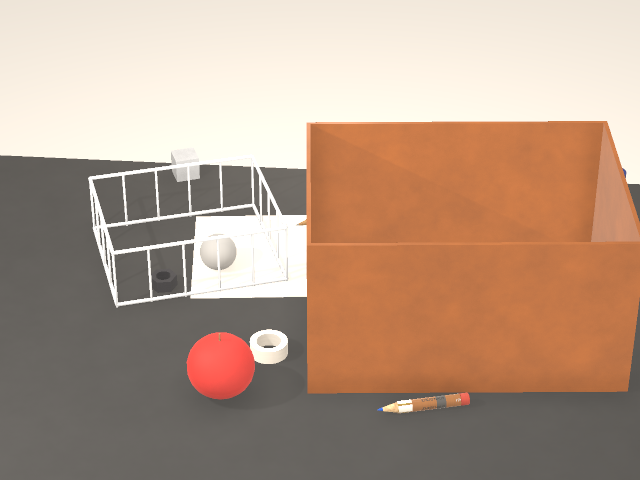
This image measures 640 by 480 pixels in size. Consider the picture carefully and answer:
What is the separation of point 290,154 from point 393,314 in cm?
184.5

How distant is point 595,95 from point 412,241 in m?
1.883

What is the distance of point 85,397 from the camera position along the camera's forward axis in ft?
6.703

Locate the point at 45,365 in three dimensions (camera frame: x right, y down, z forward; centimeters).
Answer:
(-35.1, 16.0, 209.8)

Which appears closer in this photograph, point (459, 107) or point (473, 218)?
point (473, 218)

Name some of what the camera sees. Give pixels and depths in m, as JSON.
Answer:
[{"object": "cube", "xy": [185, 159], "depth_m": 2.468}, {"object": "marker", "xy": [428, 403], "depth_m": 2.013}]

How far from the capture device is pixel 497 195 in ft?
7.345

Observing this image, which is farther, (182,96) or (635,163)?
(182,96)

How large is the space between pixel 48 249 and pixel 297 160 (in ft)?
4.928

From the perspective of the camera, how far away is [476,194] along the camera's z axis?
2238 mm

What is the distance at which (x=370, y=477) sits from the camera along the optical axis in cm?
191.7

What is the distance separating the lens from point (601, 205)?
219.8cm

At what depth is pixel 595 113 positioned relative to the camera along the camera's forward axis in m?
3.965

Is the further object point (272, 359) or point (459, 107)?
point (459, 107)

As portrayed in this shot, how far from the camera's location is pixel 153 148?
3.824 meters

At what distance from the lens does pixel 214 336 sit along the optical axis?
2.021 m

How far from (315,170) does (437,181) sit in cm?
16.6

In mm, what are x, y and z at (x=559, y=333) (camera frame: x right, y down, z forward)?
(292, 114, 2001)
